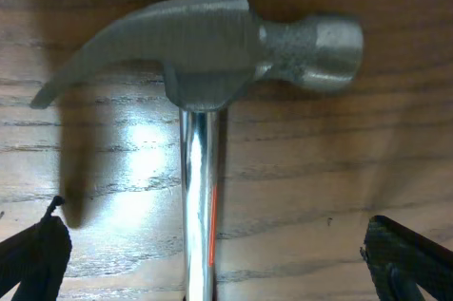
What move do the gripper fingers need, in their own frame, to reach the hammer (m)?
0.002 m right, 0.060 m up and 0.011 m back

